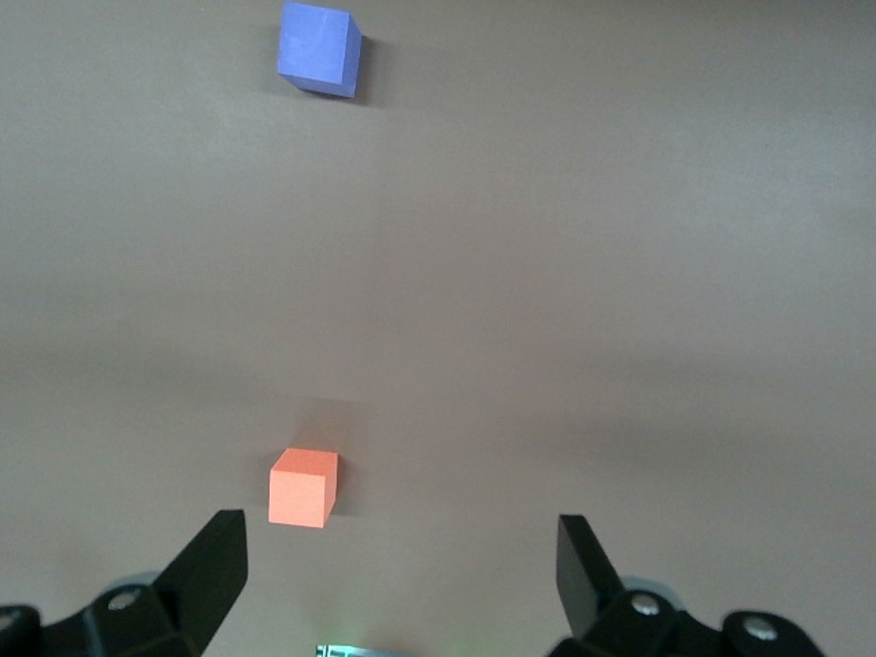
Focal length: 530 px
the orange block side relative to gripper (left/right): left
approach-axis distance from the jaw tips to the orange block: 389 millimeters
